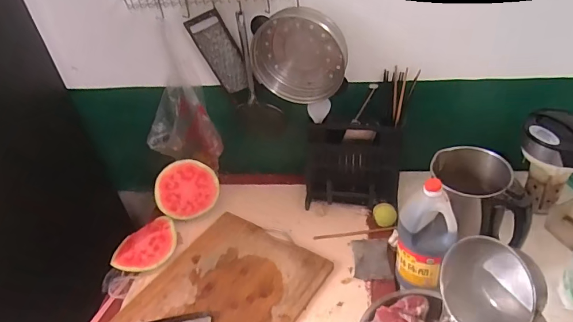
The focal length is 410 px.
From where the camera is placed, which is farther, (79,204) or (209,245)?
(79,204)

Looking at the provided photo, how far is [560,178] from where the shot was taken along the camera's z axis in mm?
931

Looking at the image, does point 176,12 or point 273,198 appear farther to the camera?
point 273,198

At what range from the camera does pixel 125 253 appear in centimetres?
103.8

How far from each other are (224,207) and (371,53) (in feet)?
1.96

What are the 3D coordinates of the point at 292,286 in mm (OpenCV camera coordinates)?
(15, 294, 961)

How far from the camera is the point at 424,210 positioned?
774 millimetres

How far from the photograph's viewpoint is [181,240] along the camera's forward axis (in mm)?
1147

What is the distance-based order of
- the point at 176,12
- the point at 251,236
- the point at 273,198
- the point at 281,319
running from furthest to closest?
the point at 273,198 → the point at 251,236 → the point at 176,12 → the point at 281,319

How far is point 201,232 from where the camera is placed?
117.1cm

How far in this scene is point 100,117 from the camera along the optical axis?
1259 millimetres

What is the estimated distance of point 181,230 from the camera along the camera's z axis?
115.8cm

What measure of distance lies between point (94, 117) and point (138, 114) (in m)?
0.14

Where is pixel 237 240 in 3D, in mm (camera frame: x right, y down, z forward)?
(-130, 213, 1096)

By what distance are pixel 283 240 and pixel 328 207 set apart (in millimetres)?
167

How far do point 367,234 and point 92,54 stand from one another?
878 mm

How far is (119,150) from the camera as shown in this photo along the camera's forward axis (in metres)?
1.34

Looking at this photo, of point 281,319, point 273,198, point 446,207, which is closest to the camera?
point 446,207

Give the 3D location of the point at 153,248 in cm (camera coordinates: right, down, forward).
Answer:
(-34.1, 22.5, 105.6)

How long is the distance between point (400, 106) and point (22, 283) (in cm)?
146.3

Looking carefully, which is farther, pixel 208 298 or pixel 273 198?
pixel 273 198

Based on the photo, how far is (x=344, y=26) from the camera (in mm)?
971

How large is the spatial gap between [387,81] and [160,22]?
1.904ft
